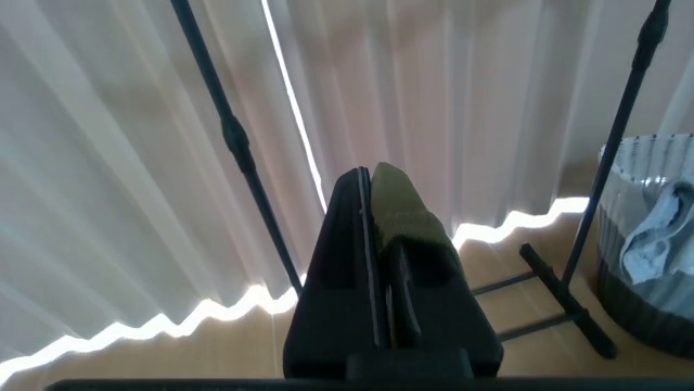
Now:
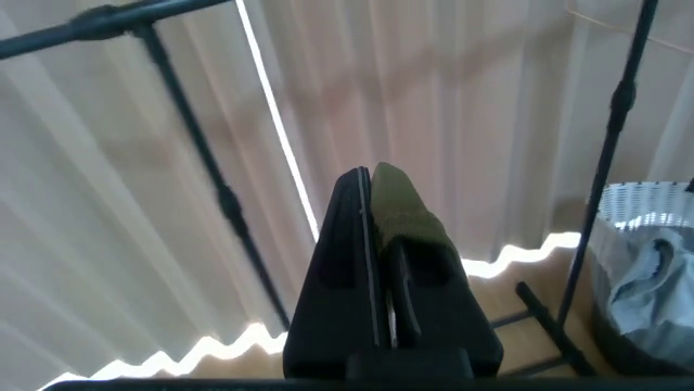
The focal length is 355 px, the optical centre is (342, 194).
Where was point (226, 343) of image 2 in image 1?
[227, 305]
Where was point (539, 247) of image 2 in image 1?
[546, 212]
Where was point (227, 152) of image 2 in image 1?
[228, 100]
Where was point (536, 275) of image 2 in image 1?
[541, 239]
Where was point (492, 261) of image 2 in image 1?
[497, 226]
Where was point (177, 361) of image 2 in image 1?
[177, 323]
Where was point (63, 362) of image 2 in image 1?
[62, 323]
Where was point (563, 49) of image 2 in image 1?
out of view
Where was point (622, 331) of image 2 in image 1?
[634, 281]
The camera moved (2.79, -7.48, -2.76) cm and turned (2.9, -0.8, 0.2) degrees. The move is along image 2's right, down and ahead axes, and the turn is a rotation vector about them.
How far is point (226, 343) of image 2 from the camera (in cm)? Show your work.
In image 1: (227, 305)
Lens distortion: small
Corrected for the turn = (227, 305) rotated by (-2.9, 0.8, -0.2) degrees = (231, 325)
Parallax in y = 325 - 343 = -18 px
Pixels from centre = 325 - 194 = 131 px
Depth = (focal length · move down - pixels from centre · move ahead) / parallax = (355 · (-7.48) - 131 · (-2.76)) / (-18) = (-2655.4 - (-361.56)) / (-18) = -2293.84 / (-18) = 127.4 cm
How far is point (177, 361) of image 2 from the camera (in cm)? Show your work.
In image 1: (177, 323)
Lens distortion: small
Corrected for the turn = (177, 323) rotated by (-2.9, 0.8, -0.2) degrees = (180, 343)
Parallax in y = 343 - 361 = -18 px
Pixels from centre = 343 - 194 = 149 px
Depth = (focal length · move down - pixels from centre · move ahead) / parallax = (355 · (-7.48) - 149 · (-2.76)) / (-18) = (-2655.4 - (-411.24)) / (-18) = -2244.16 / (-18) = 124.7 cm
